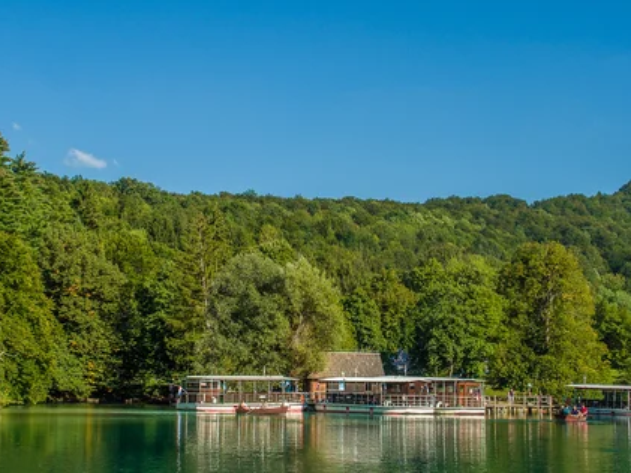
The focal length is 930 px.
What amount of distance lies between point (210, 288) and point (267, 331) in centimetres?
660

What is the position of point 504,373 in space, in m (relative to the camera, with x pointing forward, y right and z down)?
(72.64, 14.61, 10.61)

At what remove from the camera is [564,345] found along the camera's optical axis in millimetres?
71808

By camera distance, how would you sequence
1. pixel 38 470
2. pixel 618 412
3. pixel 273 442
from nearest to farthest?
pixel 38 470 < pixel 273 442 < pixel 618 412

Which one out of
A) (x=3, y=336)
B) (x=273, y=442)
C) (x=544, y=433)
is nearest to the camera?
(x=273, y=442)

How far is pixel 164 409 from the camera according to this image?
233 ft

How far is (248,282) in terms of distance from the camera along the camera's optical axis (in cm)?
7121

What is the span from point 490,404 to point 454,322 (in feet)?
23.7

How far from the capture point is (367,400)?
72.7 metres

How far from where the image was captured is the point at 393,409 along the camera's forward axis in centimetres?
6985

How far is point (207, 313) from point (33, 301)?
43.2ft

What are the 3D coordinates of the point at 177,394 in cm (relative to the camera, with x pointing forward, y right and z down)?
(7655, -1134, 1301)

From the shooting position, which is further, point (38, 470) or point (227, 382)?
point (227, 382)

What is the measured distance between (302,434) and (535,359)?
31.4m

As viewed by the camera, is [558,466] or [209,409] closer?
[558,466]

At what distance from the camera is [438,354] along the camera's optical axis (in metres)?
77.8

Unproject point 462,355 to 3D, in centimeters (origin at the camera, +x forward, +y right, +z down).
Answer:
(7707, 1207, 980)

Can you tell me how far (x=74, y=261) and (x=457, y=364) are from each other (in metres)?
33.1

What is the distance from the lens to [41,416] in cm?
5635

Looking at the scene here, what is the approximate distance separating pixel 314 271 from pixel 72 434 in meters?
33.3

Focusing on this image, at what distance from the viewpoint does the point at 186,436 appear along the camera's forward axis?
44.2m

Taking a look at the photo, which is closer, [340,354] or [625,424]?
[625,424]

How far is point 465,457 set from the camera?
3647 centimetres
